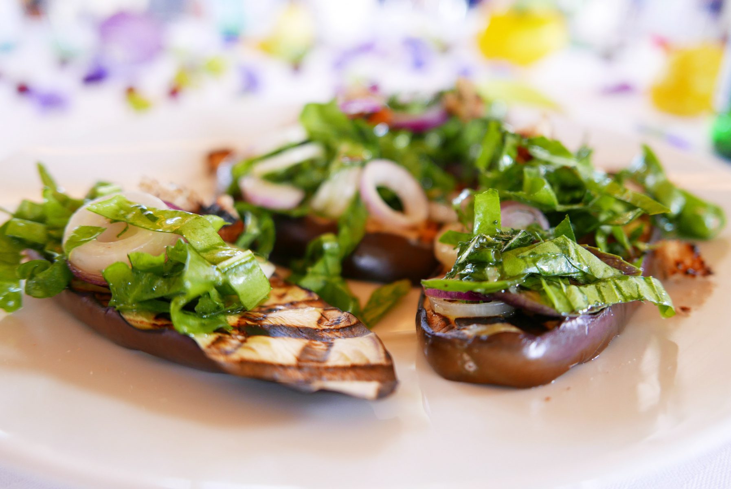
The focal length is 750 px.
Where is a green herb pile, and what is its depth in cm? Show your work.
Location: (542, 265)
Endpoints: (444, 241), (670, 298)
Span in the image = √((670 - 444)² + (298 - 241)²) = 233 px
True span ≈ 6.6 cm
Depth = focal length · true span / span in the image = 750 · 6.6 / 233 = 21.2 cm
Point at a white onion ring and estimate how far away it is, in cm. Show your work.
Location: (109, 240)
Endpoints: (69, 257), (166, 208)
Span in the image = √((166 - 69)² + (257 - 208)²) = 109 px
True span ≈ 3.2 cm
Depth = focal length · true span / span in the image = 750 · 3.2 / 109 = 22.0 cm
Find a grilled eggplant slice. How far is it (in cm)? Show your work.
Location: (258, 340)
Endpoints: (56, 299), (392, 363)
Span in the image = √((392 - 56)² + (363 - 299)²) = 342 px
True span ≈ 9.4 cm
Depth = focal length · true span / span in the image = 750 · 9.4 / 342 = 20.6 cm
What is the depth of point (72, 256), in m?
0.222
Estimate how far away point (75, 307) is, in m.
0.226
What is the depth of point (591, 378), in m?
0.208
